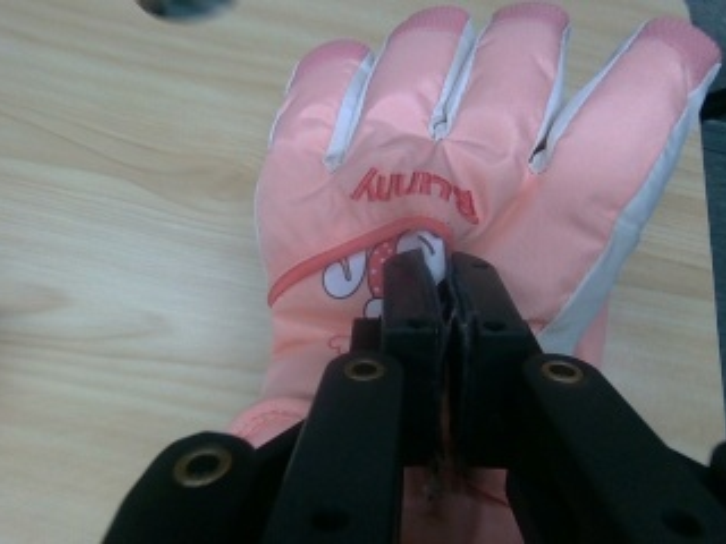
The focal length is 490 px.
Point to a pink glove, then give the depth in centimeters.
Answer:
(473, 171), 12.9 centimeters

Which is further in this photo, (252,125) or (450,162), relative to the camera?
(252,125)

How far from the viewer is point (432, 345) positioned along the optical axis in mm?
80

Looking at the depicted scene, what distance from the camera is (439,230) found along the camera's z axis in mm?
127

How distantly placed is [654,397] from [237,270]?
0.151 m

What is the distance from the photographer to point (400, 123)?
142 millimetres

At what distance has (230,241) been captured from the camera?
0.185m

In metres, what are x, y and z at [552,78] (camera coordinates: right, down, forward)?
(0.055, -0.056, 0.139)

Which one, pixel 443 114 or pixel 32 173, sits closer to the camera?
pixel 443 114

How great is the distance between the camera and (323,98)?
0.507 feet

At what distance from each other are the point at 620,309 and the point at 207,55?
0.207 m

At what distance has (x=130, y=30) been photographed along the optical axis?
0.234 metres

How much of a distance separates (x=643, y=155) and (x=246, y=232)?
132mm

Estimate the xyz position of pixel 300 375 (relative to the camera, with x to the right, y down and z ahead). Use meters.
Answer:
(-0.016, 0.026, 0.127)

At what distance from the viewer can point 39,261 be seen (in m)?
0.179

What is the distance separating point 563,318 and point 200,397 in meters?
0.112

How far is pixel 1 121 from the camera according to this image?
0.207 meters

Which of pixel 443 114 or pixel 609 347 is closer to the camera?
pixel 443 114
